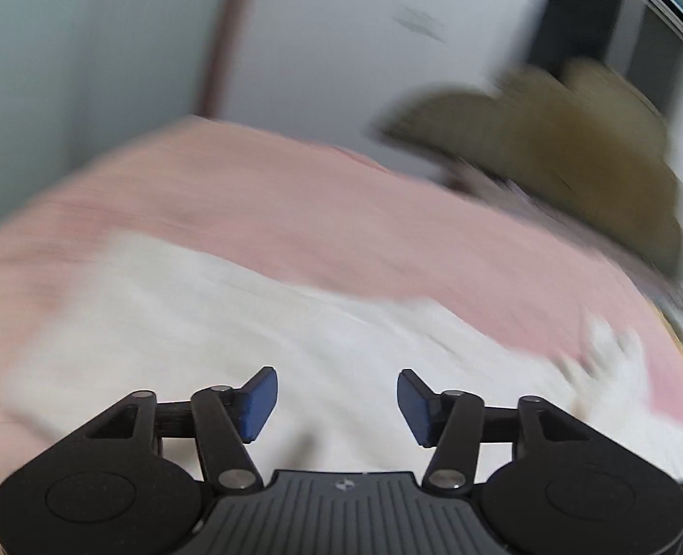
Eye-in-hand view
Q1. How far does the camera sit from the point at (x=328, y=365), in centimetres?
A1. 27.5

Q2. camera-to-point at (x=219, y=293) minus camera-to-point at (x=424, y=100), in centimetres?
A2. -104.5

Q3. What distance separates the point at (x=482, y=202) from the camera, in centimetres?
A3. 117.7

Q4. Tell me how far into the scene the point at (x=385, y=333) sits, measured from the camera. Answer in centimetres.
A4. 31.8

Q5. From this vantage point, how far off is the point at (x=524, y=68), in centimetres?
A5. 121.6

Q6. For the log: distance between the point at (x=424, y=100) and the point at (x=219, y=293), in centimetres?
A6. 136.6

